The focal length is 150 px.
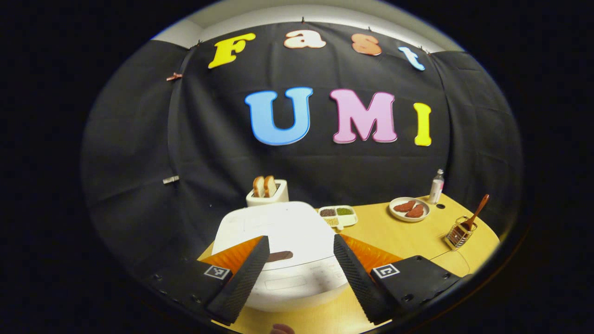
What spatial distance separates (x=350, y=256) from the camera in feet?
0.280

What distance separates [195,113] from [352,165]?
35.28 inches

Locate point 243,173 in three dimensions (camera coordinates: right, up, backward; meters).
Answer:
(-0.272, -0.017, -0.709)

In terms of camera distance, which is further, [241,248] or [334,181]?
[334,181]

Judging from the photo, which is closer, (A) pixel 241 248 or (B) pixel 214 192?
(A) pixel 241 248

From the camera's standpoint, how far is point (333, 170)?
2.260 feet

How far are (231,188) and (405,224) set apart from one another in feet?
2.762

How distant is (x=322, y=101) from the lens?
616 mm

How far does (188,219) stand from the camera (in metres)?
0.676

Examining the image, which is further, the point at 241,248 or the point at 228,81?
the point at 228,81

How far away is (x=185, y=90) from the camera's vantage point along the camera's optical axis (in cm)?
57.9

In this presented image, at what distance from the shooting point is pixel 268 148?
676 millimetres

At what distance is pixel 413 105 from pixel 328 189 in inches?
26.94

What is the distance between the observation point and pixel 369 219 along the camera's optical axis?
1.734ft

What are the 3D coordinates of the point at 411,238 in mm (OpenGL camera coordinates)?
(388, -264, -339)

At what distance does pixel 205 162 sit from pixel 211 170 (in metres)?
0.059

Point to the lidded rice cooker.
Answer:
(278, 232)

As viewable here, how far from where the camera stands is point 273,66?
0.572 meters
